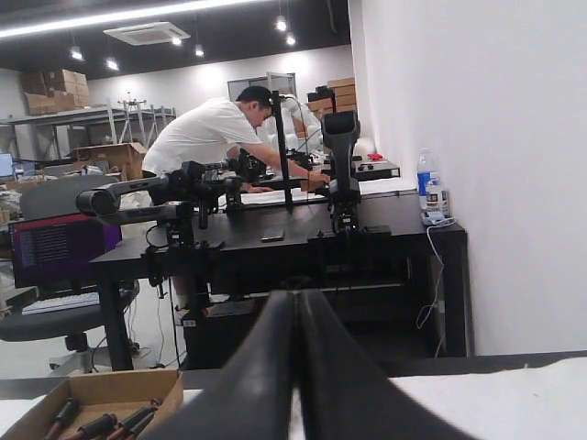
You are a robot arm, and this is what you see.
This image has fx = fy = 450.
Please report the distance between the lens and the box located at (55, 403).
(A) 3.0 ft (B) 1.8 ft
B

How far is the spot at pixel (206, 114) from where the picture was taken?
(A) 2.0 ft (B) 3.8 ft (C) 13.5 ft (D) 7.2 ft
D

At what distance from the camera does the white wall located at (477, 137) appear?
(A) 6.7 ft (B) 13.7 ft (C) 27.9 ft (D) 3.3 ft
D

